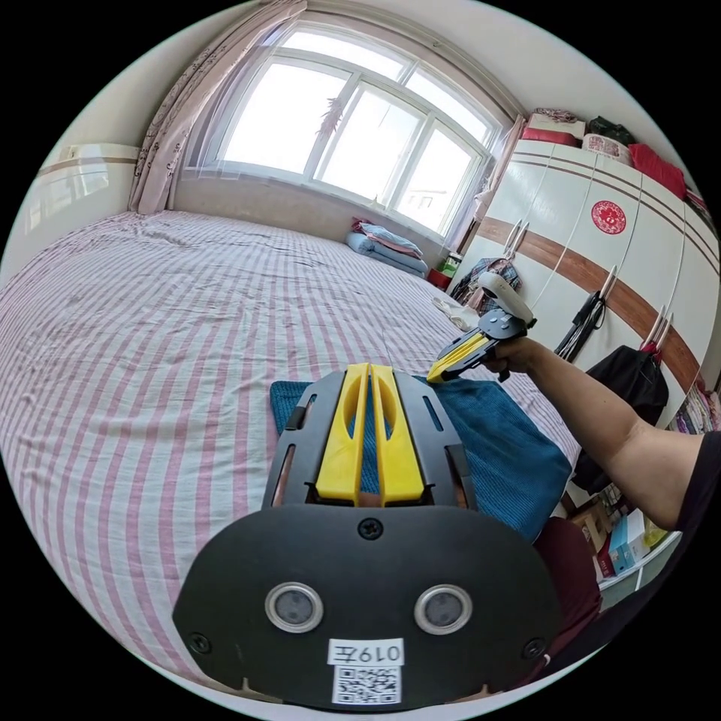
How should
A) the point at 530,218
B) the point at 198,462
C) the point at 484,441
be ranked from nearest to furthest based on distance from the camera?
the point at 198,462
the point at 484,441
the point at 530,218

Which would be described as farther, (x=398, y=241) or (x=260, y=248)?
(x=398, y=241)

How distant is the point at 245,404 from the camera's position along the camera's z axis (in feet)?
1.10

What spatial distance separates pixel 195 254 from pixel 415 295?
1.39m

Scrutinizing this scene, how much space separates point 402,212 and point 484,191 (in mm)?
1457

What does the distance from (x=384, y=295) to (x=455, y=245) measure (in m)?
2.92

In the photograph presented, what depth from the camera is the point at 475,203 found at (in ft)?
8.38

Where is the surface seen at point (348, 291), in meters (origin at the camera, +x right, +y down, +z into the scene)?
(-0.069, -0.340, 0.971)

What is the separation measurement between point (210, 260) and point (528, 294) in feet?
9.54

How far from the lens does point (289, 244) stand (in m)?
1.37

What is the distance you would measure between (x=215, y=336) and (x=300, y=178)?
2.68m

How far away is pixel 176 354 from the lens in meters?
0.34

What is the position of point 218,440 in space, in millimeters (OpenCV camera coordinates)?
(-223, 118, 266)

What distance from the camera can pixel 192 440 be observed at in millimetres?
245

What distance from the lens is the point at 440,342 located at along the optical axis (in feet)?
2.98

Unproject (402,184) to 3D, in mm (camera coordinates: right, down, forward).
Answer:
(572, -2628, 2423)

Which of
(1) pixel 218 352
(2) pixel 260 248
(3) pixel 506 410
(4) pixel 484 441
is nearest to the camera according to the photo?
(1) pixel 218 352

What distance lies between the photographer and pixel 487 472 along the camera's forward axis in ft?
1.19

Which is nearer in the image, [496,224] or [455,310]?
[455,310]

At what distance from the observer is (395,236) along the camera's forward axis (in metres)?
2.04

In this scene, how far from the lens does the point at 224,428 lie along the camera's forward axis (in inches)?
11.25

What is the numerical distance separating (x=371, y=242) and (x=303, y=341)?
73.27 inches

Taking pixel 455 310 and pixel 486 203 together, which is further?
pixel 486 203
